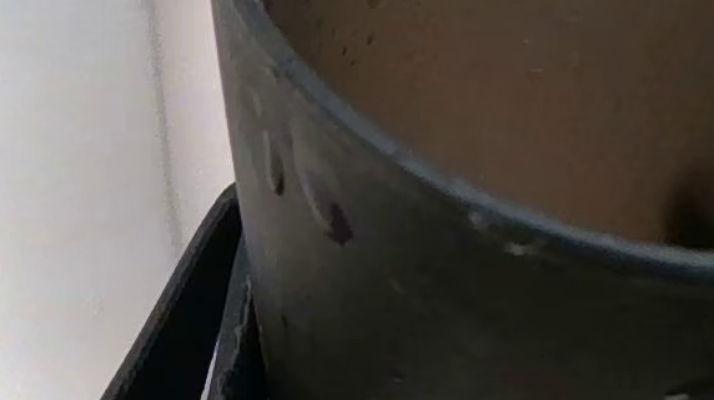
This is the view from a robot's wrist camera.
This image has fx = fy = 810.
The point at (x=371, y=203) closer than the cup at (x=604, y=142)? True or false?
True
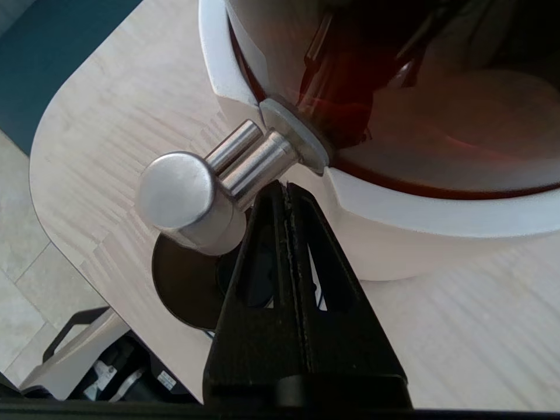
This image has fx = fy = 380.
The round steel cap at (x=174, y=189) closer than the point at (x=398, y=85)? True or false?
False
